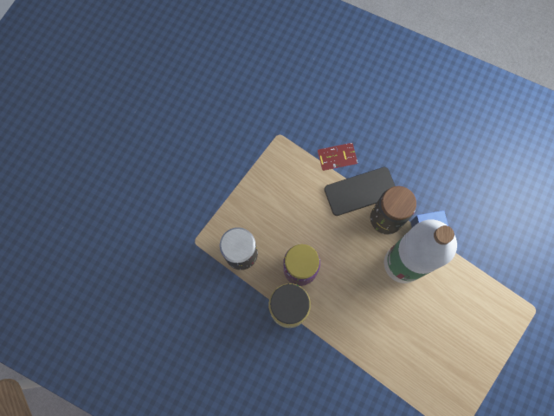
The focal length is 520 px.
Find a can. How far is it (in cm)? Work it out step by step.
Position in the image: (239, 248)
Endpoints: (225, 257), (254, 238)
Size in pixels = √((254 - 225)² + (257 - 238)²) = 35 px
Real size ≈ 7.0 cm
Depth = focal length · real size / size in pixels = 520 · 7.0 / 35 = 104.0 cm
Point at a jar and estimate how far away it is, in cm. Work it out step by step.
Position in the image: (289, 305)
Endpoints: (289, 283), (289, 327)
Size in pixels = 327 - 283 = 44 px
Real size ≈ 8.4 cm
Depth = focal length · real size / size in pixels = 520 · 8.4 / 44 = 99.3 cm
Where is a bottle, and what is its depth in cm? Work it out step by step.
Position in the image: (421, 251)
Endpoints: (409, 231), (430, 272)
Size in pixels = √((430 - 409)² + (272 - 231)²) = 46 px
Real size ≈ 8.5 cm
Depth = focal length · real size / size in pixels = 520 · 8.5 / 46 = 96.1 cm
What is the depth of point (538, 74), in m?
2.244
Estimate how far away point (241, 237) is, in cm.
107.6
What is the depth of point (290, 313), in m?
1.030
